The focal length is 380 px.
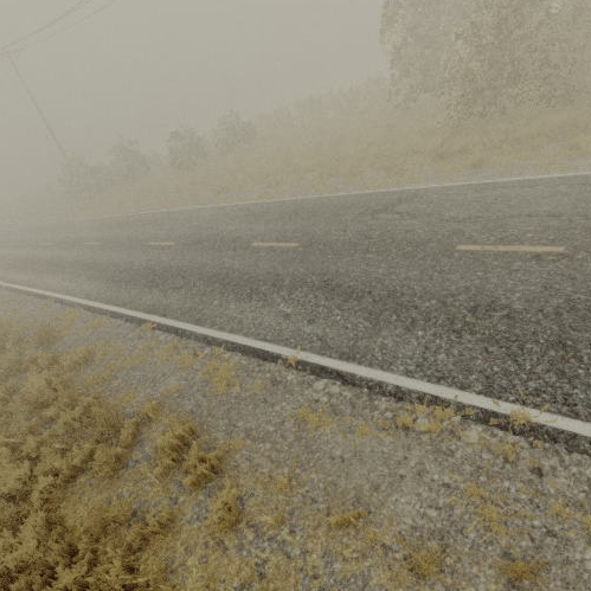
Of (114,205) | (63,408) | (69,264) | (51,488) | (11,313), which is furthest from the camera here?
(114,205)

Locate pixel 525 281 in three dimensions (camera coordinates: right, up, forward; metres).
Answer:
(3.78, 0.22, 6.54)

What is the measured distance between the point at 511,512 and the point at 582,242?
5099 millimetres

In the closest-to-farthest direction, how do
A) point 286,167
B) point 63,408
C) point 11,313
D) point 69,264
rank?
1. point 63,408
2. point 11,313
3. point 69,264
4. point 286,167

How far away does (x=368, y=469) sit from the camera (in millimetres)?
4843

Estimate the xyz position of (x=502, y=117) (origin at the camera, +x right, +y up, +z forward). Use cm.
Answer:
(713, 614, 1383)

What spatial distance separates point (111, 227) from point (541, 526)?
67.9 ft

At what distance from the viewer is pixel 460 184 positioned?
35.5 feet

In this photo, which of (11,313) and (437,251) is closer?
(437,251)

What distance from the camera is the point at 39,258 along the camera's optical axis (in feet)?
62.4

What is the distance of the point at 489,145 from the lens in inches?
492

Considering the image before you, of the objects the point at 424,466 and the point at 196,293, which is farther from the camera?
the point at 196,293

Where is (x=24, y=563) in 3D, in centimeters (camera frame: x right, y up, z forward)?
(-368, -362, 479)

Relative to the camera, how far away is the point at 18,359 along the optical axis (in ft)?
33.2

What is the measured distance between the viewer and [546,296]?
241 inches

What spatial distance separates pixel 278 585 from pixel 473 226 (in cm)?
758

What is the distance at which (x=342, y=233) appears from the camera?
10201mm

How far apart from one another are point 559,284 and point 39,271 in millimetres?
19431

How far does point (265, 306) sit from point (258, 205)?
7518mm

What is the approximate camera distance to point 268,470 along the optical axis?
17.2 ft

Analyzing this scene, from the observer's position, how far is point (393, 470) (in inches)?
187

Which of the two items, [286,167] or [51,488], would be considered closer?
[51,488]
